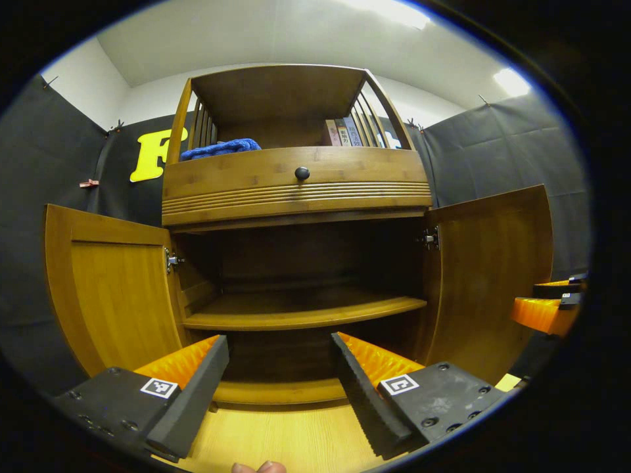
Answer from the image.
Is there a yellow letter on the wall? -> Yes, a yellow F.
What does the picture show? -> A wide-angle view of a wooden cabinet with its two doors open, with a gripper's black and orange jaws in front of it.
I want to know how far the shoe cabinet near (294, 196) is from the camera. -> 14.3 inches.
